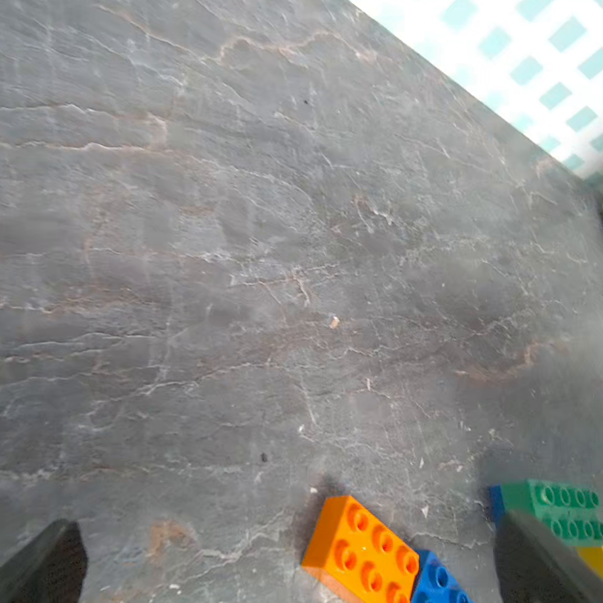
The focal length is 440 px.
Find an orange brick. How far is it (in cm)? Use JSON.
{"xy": [358, 560], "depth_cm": 19.1}
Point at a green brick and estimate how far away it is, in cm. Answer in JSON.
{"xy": [573, 518], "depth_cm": 25.2}
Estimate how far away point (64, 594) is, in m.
0.091
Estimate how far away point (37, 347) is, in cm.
17.5
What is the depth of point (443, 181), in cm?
39.8
